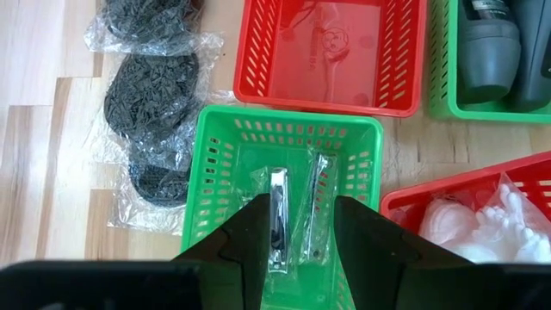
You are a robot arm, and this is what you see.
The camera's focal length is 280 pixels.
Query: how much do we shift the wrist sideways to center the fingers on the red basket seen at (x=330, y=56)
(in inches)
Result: Right 1.3 in.
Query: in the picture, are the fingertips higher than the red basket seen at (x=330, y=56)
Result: No.
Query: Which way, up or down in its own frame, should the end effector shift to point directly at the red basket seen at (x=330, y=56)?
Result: Up.
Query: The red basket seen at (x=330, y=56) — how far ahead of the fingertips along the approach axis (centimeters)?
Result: 14.9 cm.
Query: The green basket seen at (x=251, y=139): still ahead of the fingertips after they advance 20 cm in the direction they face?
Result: No.
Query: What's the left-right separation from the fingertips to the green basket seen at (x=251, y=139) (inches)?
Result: Left 1.1 in.
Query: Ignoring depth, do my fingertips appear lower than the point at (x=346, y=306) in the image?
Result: No.
